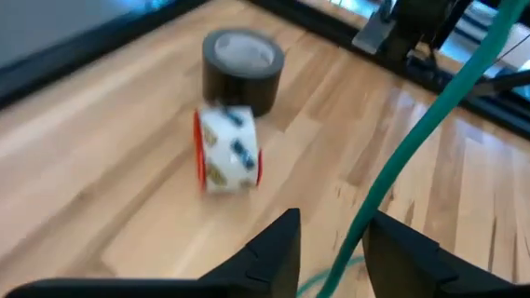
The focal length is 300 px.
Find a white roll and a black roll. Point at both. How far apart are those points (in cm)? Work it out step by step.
White roll: pixel (226, 149), depth ~ 27.8 cm
Black roll: pixel (243, 56), depth ~ 39.1 cm
Offset across the image ~ 12.9 cm
Depth offset = 39.1 - 27.8 = 11.3 cm
Distance = sqrt(offset across the image**2 + depth offset**2) = sqrt(12.9**2 + 11.3**2) = 17.1 cm
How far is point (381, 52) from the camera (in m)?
0.588
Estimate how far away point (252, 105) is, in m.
0.404
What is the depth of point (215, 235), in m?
0.314
